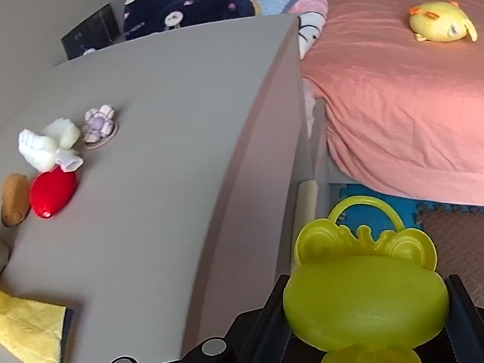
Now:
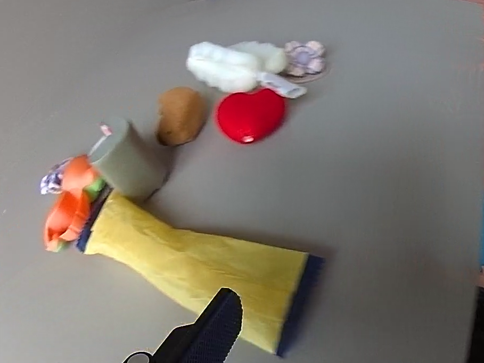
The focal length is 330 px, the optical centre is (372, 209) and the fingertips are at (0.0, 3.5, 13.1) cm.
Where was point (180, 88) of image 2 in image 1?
[11, 175]
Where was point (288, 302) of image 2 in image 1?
[58, 346]
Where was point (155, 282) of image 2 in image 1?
out of view
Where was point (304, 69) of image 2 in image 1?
[98, 135]
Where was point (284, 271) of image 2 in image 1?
[54, 323]
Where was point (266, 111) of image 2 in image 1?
[57, 187]
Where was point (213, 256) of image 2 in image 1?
[21, 316]
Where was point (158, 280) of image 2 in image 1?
out of view
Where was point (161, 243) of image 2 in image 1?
out of view
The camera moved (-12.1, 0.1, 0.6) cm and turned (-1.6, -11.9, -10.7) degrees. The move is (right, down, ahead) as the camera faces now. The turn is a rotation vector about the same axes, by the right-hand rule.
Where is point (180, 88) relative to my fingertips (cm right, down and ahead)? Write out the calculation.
In image 1: (11, 175)
Lens distortion: too large to triangulate
Depth ≈ 19.8 cm
Right of the camera ≈ -13.9 cm
Down from the camera ≈ -8.8 cm
From the fingertips = (right, down, depth) - fingertips = (-13.9, -8.8, 19.8) - (0.0, 3.5, 13.1) = (-13.9, -12.3, 6.7) cm
Would the fingertips close on that exact spot? no
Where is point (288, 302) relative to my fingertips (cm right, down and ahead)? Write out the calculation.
In image 1: (58, 346)
Lens distortion: too large to triangulate
Depth ≈ 13.5 cm
Right of the camera ≈ -3.6 cm
Down from the camera ≈ 4.0 cm
From the fingertips = (right, down, depth) - fingertips = (-3.6, 4.0, 13.5) - (0.0, 3.5, 13.1) = (-3.6, 0.5, 0.4) cm
Would the fingertips close on that exact spot? maybe
